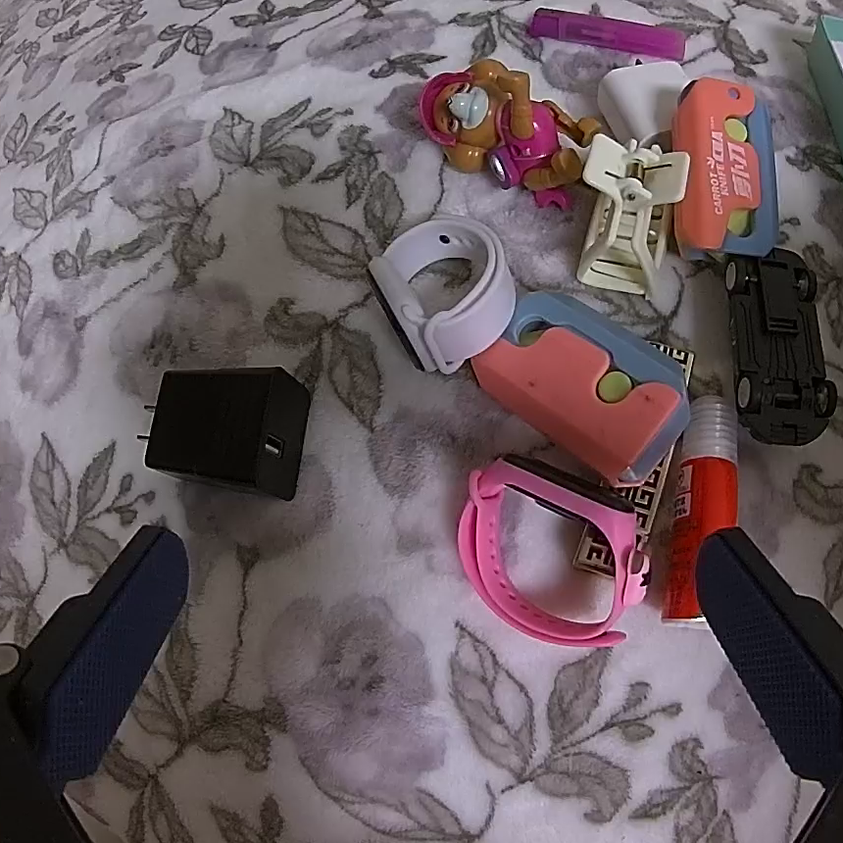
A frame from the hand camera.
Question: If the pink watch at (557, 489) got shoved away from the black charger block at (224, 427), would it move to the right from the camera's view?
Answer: yes

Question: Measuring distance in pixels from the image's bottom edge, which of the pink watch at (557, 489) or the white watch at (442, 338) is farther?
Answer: the white watch

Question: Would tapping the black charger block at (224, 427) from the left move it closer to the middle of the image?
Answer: yes

